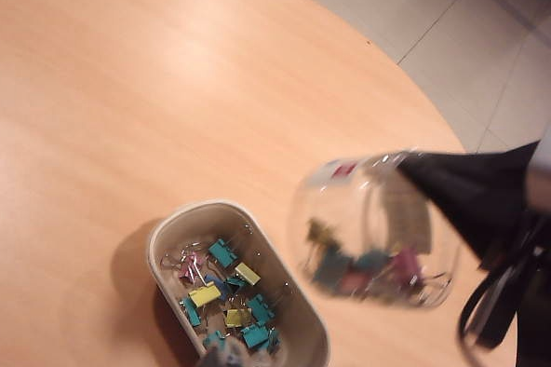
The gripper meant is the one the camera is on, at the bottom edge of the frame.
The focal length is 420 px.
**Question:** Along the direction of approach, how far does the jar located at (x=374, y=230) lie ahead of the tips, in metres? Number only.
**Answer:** 0.164

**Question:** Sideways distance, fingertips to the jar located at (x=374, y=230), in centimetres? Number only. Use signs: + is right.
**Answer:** 8.1

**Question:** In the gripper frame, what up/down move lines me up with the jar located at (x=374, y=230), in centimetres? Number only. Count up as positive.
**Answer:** -7.7

